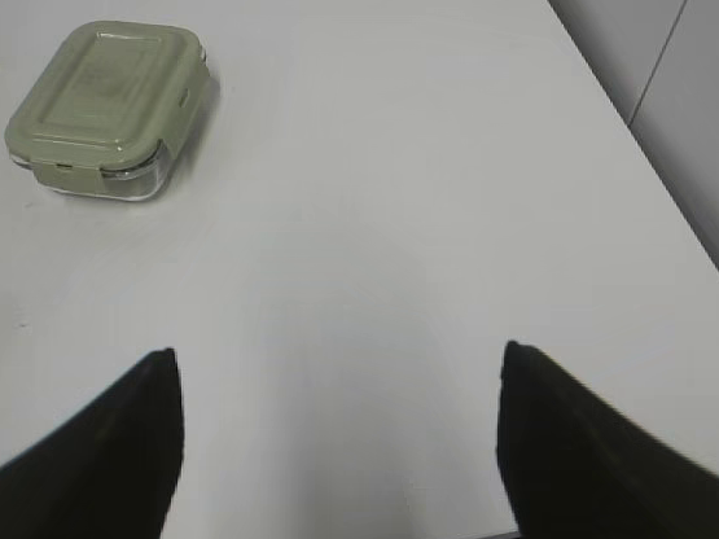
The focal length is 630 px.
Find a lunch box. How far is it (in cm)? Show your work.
Location: (110, 106)
Opposite edges: (44, 70), (186, 144)
Size in pixels = sqrt((186 - 44)**2 + (144 - 70)**2) = 160 px
Real size ~ 10.8 cm
Distance = focal length * real size / size in pixels = 630 * 10.8 / 160 = 42.5 cm
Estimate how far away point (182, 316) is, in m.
0.378
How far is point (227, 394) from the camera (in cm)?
34.9
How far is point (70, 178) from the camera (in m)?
0.394
